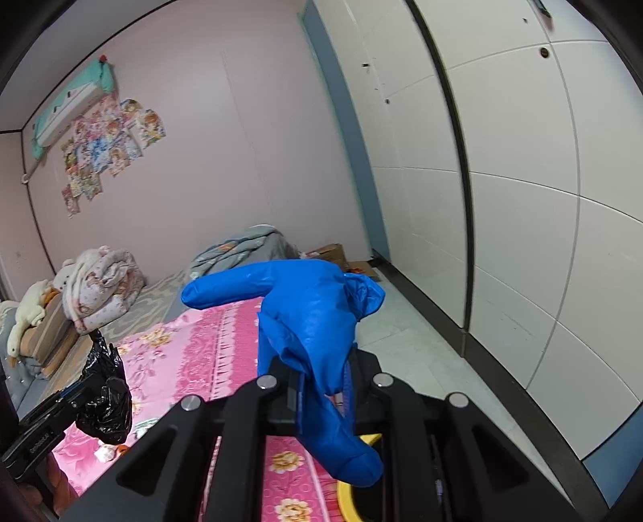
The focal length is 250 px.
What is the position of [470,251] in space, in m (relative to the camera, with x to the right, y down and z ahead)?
(0.499, -0.075, 0.721)

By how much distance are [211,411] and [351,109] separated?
1.485 metres

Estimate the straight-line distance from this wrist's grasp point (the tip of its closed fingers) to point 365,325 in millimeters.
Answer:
1342

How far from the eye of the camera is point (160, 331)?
816mm

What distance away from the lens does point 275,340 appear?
92mm

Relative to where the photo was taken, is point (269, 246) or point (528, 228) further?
point (269, 246)

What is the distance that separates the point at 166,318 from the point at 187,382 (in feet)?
2.104

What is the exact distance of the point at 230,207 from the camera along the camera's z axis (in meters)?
1.606

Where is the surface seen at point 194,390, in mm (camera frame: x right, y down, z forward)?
(-302, 278, 482)

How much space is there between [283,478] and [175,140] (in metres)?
1.889

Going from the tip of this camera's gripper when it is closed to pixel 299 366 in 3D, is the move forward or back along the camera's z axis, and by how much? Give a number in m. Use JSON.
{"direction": "back", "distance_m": 0.043}

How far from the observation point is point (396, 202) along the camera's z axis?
1158 millimetres

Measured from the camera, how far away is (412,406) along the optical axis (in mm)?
64

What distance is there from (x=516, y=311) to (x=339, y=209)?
140.2cm

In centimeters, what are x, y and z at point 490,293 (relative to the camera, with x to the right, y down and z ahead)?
(55.3, 6.4, 66.9)

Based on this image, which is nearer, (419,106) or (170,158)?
(419,106)

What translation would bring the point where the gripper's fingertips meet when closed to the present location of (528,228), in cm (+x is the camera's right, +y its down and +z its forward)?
(50.4, -14.7, 31.0)

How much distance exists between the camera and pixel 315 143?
1.531 meters

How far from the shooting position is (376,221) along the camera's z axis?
155.4 centimetres

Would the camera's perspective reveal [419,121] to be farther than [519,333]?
Yes

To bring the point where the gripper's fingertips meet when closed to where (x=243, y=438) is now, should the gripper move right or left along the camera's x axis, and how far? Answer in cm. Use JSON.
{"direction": "left", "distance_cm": 2.2}

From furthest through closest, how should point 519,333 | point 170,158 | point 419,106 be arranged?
1. point 170,158
2. point 419,106
3. point 519,333

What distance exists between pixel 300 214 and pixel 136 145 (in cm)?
140.4

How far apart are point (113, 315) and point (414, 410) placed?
183.2 centimetres

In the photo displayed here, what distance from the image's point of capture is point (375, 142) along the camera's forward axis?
109.2 centimetres

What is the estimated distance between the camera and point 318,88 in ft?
4.458

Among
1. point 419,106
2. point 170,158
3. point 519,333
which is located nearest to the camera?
point 519,333
